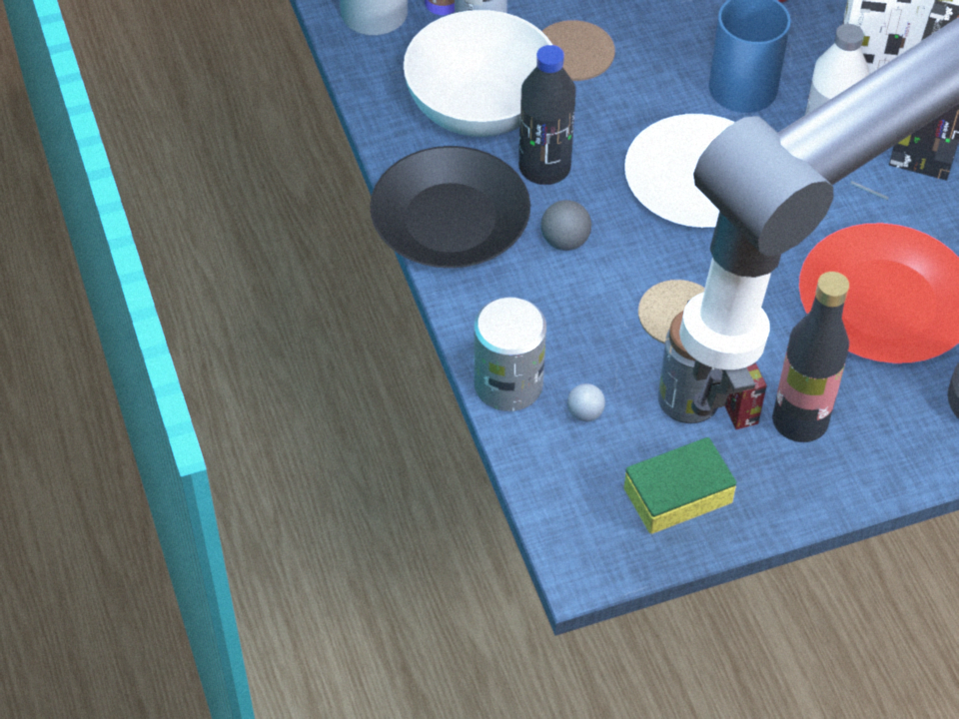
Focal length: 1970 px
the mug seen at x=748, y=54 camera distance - 2.26 meters.
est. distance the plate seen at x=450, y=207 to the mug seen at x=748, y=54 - 0.39 meters.
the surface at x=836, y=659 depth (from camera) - 2.75 meters.
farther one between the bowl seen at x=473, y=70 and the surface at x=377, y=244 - The surface at x=377, y=244.
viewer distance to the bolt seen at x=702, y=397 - 1.66 meters.
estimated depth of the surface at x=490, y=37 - 2.36 meters.
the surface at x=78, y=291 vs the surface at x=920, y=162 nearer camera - The surface at x=920, y=162.
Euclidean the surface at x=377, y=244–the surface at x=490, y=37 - 0.87 meters.
